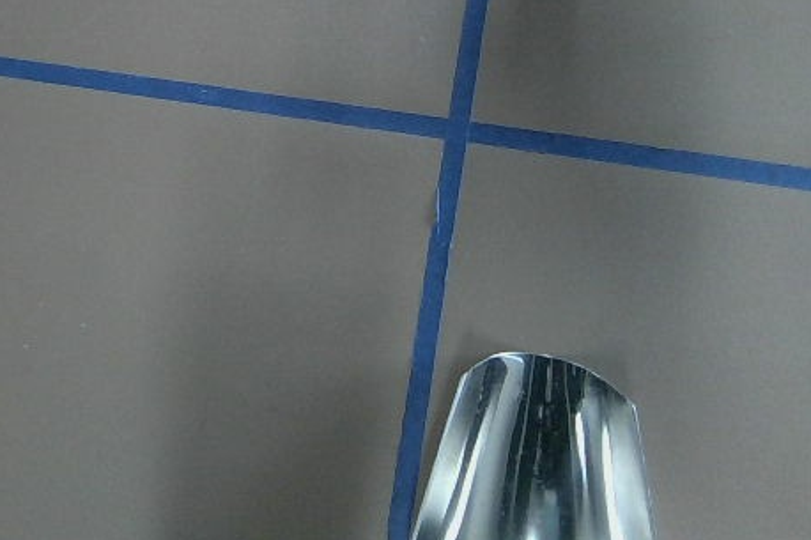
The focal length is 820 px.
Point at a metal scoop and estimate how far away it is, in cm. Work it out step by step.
Location: (537, 493)
Endpoints: (434, 464), (643, 464)
Apparent span = 643 - 434 = 209 px
True span ~ 8.5 cm
Depth = focal length * true span / apparent span = 820 * 8.5 / 209 = 33.3 cm
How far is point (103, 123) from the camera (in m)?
0.40
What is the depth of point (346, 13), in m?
0.40
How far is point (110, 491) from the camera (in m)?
0.37
